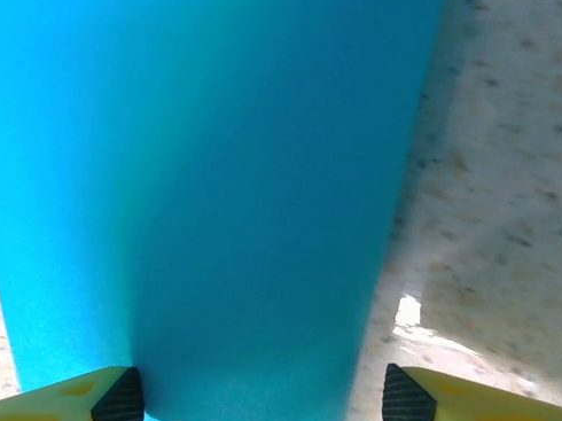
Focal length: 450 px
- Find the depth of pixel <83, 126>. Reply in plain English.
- It's about 9.1 centimeters away.
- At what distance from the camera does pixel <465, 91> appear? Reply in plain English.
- 8.9 centimeters from the camera.
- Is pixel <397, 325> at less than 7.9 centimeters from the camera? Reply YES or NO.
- NO
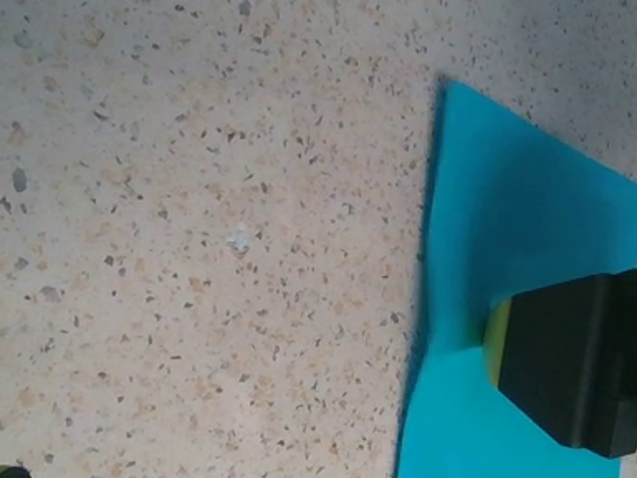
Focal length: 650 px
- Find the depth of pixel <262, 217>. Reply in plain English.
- It's about 20.2 centimeters away.
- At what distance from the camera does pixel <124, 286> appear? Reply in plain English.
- 17.3 centimeters from the camera.
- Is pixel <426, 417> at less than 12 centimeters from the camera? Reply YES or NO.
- NO
